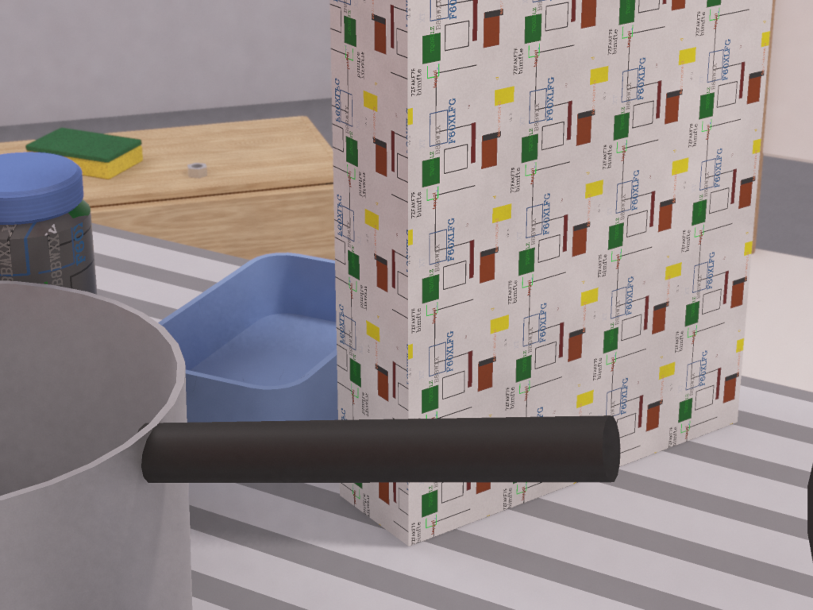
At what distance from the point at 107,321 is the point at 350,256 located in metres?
0.106

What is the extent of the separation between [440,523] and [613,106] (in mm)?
198

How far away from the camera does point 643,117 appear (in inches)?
29.95

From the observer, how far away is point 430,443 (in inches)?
22.69

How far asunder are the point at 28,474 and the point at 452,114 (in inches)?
9.94

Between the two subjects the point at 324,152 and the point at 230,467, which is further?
the point at 324,152

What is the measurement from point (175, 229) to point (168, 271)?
0.750 metres

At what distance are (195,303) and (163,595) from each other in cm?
28.4

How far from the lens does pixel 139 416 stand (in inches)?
28.75

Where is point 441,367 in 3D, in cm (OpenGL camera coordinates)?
(1.5, -2.6, -73.9)

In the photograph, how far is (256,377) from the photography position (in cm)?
91.2

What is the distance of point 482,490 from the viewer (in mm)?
779

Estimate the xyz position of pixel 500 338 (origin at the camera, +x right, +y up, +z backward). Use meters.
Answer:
(0.041, -0.015, -0.754)

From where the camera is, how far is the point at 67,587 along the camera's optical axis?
1.978 ft

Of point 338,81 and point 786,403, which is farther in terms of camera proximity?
point 786,403

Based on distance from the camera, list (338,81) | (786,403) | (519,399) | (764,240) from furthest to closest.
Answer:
(764,240) → (786,403) → (519,399) → (338,81)

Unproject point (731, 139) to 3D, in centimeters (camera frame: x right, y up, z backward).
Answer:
(14.9, 7.6, -79.9)

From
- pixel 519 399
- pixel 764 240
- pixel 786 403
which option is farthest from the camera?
pixel 764 240

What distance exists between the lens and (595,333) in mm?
788

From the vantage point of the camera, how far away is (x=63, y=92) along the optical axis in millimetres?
4075

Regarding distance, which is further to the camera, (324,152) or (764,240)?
(764,240)

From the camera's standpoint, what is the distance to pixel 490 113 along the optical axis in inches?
27.90

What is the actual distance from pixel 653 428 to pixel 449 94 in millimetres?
225
